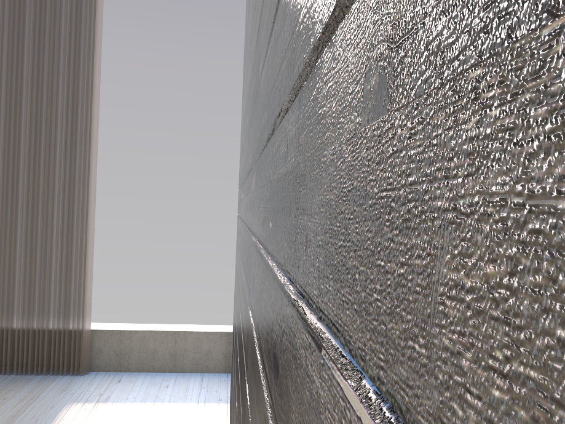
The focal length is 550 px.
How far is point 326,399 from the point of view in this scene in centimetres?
21

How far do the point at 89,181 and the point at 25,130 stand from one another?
0.47 meters

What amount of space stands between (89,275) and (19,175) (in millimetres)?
718

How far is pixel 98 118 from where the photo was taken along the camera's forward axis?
330cm

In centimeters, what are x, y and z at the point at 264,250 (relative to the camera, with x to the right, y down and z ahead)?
(-2, 5, 65)

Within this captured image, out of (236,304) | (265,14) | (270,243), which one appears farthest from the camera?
(236,304)

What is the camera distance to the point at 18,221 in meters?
3.24

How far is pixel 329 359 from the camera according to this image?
0.68ft

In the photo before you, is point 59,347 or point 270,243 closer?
point 270,243

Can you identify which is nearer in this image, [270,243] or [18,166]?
[270,243]

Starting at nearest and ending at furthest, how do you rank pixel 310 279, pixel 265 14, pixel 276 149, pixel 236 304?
pixel 310 279
pixel 276 149
pixel 265 14
pixel 236 304

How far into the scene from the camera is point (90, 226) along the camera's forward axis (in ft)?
10.7

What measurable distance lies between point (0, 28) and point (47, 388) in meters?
2.09

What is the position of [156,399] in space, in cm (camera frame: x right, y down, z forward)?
(-67, 100, 293)

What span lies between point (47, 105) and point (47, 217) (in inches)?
26.1

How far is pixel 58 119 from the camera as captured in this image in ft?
10.7

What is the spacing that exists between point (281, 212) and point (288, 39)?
0.44 ft

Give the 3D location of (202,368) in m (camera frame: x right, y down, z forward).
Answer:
(-0.50, 0.98, 3.41)

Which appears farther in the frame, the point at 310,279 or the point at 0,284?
the point at 0,284

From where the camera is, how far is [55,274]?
3.24 meters

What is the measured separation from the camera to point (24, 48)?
323 cm

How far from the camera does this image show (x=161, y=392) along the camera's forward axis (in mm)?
3035

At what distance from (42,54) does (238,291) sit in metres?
2.16
